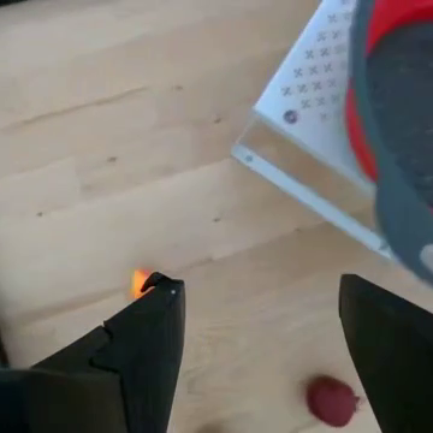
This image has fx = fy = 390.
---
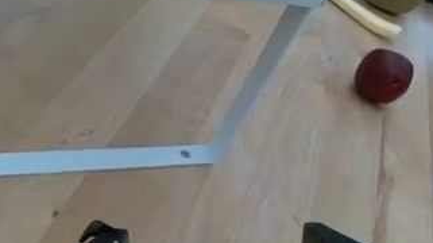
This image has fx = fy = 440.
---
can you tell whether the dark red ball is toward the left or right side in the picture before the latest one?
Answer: right
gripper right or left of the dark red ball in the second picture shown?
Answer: left
